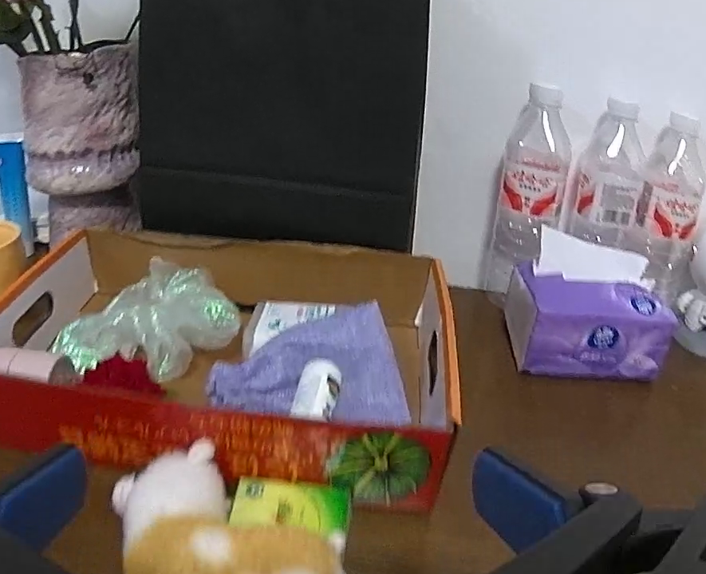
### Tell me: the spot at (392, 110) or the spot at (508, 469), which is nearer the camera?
spot at (508, 469)

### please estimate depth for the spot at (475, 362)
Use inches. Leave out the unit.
20.0

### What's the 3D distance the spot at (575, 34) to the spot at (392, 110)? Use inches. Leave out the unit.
8.8

